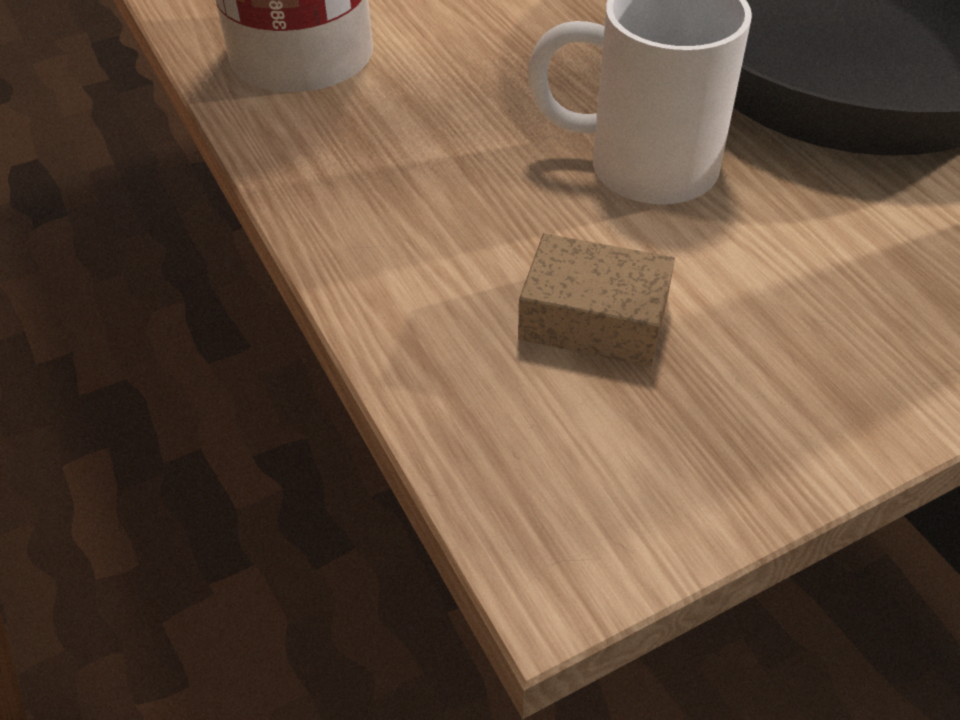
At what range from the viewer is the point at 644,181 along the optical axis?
0.522 metres

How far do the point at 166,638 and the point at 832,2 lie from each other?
0.960m

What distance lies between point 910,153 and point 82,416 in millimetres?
1158

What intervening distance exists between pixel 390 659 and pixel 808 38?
81.5 centimetres

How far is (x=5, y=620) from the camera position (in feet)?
3.936

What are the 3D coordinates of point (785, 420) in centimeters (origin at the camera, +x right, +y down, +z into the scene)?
(13.0, 2.6, 43.9)

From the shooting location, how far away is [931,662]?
3.780 ft

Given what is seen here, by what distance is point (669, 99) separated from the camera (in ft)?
1.586

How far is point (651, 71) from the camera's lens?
1.560ft

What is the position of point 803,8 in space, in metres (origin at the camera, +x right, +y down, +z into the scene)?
(0.203, -0.221, 0.646)

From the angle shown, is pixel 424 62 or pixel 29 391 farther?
pixel 29 391

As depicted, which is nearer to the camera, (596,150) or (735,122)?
(596,150)

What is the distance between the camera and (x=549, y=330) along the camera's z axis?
0.459m

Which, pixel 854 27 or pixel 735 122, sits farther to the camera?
pixel 854 27

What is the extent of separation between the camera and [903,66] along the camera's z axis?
603mm

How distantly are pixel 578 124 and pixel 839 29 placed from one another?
8.19 inches

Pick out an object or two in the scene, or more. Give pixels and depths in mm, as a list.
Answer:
- mug (654,92): 483 mm

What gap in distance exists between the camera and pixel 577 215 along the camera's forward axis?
1.728 ft
